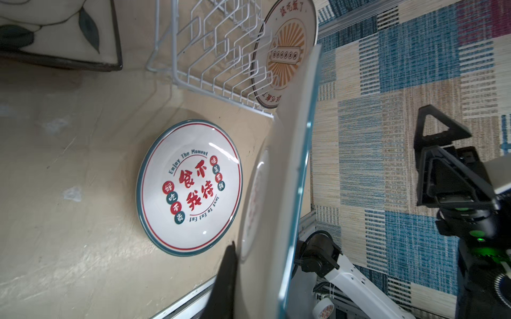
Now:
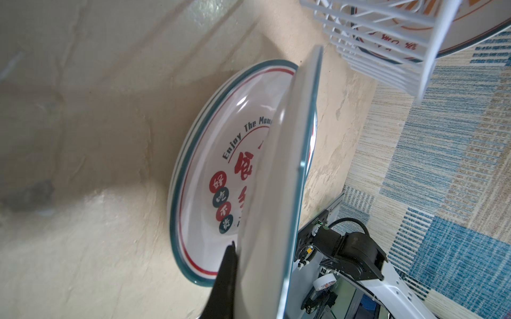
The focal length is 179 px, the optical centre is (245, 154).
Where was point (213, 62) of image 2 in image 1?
[158, 126]
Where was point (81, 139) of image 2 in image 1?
[95, 166]
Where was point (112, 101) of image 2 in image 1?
[108, 149]
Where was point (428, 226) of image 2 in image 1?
[384, 222]
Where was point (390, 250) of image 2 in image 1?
[367, 254]
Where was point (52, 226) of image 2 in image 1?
[79, 207]
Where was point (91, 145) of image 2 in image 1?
[99, 169]
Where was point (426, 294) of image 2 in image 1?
[409, 290]
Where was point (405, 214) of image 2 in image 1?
[365, 217]
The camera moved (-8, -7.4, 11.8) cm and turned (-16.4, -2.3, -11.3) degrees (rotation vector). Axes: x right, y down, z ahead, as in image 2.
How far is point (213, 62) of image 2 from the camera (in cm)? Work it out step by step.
In image 1: (158, 126)
Lens distortion: small, but non-square pixels can throw off triangulation
Depth: about 12.9 cm
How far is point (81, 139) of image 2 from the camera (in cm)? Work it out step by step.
In image 1: (95, 166)
Lens distortion: small
Without the rotation = (95, 166) rotated by (16.4, 2.3, 11.3) degrees = (106, 85)
Parallax in y = 85 - 139 = -54 px
Pixels from centre = 85 - 154 = -69 px
Depth = (focal length * move down - pixels from centre * move ahead) / parallax = (179 * (-7.4) - (-69) * 11.8) / (-54) = (-1324.6 - (-814.2)) / (-54) = -510.4 / (-54) = 9.5 cm
